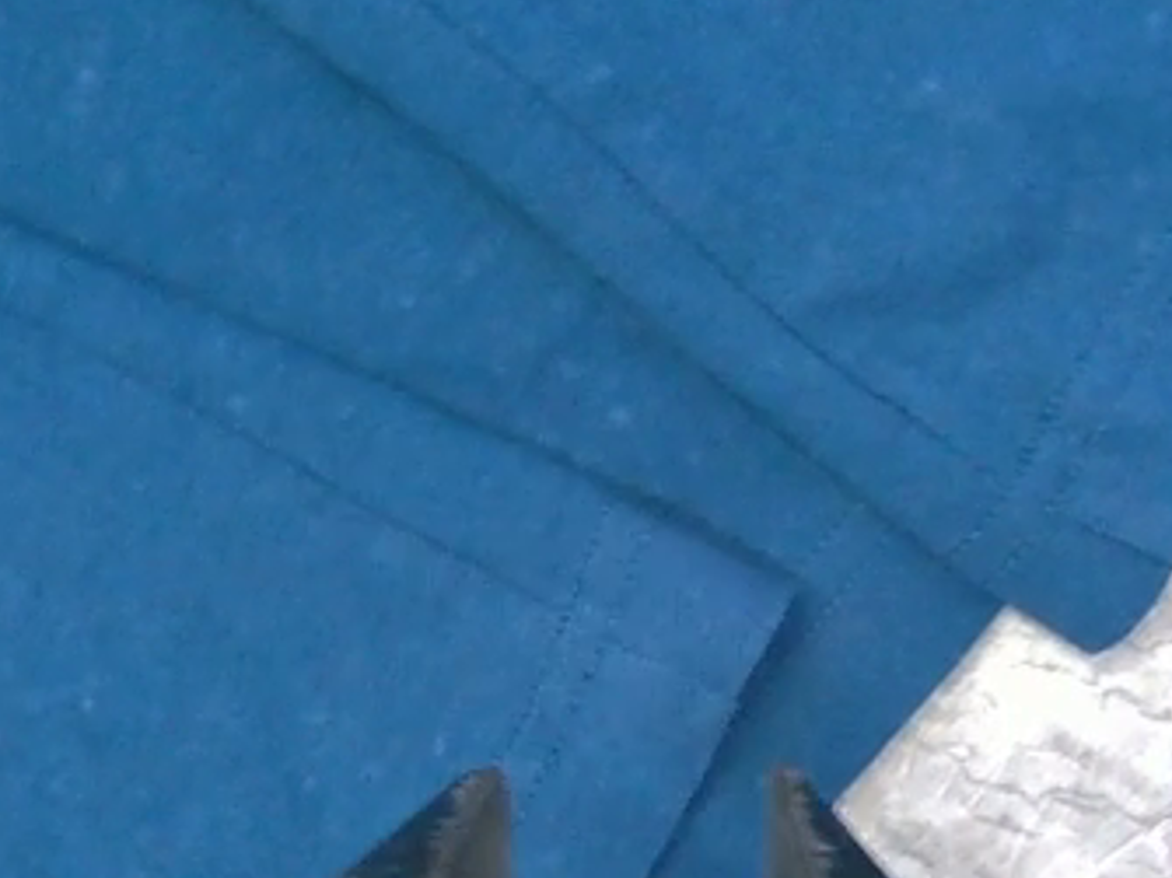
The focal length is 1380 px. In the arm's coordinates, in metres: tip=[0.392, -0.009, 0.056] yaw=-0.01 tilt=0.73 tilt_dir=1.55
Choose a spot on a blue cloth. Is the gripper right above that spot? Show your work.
Blue cloth: pixel (725, 187)
Going straight down, the gripper lands at: (639, 722)
Offset right in the picture ≈ 0.011 m
Offset up in the picture ≈ 0.071 m
Picture right, in the arm's axes = (cos(yaw), sin(yaw)) = (cos(-0.01), sin(-0.01)) = (1.000, -0.010)
Picture up, in the arm's axes = (-sin(yaw), cos(yaw)) = (0.010, 1.000)
Move = offset right · picture right + offset up · picture up = 0.011 · (1.000, -0.010) + 0.071 · (0.010, 1.000) = (0.012, 0.071) m
Goal = tip + move = (0.392, -0.009) + (0.012, 0.071) = (0.404, 0.062) m
Length of the move = √(0.012² + 0.071²) = 0.072 m
Lined up (within 0.02 m)? 0.072 ≥ 0.02, so no
